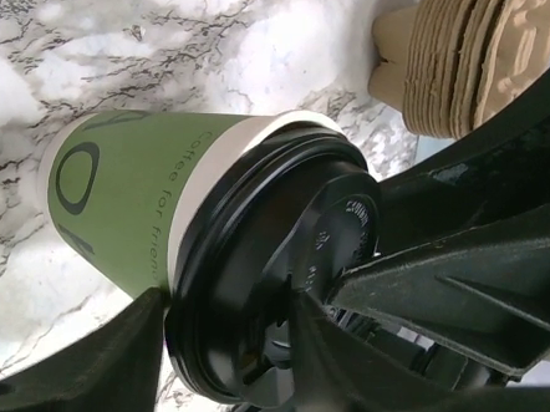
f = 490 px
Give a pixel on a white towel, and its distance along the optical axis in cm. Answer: not in view
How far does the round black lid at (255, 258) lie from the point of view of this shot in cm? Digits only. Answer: 12.3
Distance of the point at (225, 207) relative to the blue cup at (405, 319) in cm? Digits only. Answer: not in frame
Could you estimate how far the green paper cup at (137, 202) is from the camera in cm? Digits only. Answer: 14.5
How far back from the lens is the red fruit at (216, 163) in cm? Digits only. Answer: not visible
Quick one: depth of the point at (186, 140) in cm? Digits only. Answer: 14.8
